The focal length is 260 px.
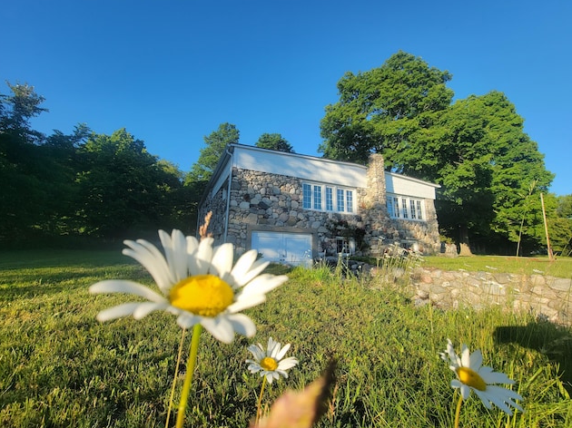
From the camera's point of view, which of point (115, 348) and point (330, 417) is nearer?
point (330, 417)

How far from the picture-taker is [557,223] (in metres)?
12.1

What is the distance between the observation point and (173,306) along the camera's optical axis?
547mm

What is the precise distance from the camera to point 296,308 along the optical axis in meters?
3.79

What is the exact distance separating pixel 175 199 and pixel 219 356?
2173 centimetres

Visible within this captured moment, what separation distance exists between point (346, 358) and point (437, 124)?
19.4 metres

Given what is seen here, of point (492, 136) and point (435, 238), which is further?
point (492, 136)

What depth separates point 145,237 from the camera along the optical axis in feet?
58.7

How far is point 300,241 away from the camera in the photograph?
36.4ft

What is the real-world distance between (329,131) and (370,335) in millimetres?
20443

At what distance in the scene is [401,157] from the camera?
17.7m

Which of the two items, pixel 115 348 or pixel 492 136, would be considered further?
pixel 492 136

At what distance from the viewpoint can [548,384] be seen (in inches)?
66.8

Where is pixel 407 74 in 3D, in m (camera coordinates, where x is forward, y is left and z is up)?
(19.33, -8.84, 10.17)

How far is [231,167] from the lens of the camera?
33.9 feet

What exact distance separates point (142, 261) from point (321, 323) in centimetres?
306

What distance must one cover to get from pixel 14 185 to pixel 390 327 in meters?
15.8

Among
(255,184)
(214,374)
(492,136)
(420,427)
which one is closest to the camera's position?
(420,427)

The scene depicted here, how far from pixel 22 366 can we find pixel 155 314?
1411 millimetres

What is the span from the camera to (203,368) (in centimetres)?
207

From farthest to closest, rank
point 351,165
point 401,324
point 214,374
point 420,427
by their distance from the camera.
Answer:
point 351,165
point 401,324
point 214,374
point 420,427

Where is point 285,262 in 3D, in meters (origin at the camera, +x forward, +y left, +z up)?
(10.74, 0.02, -1.97)

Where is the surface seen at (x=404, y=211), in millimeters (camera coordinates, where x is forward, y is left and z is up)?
(14376, -6437, 123)
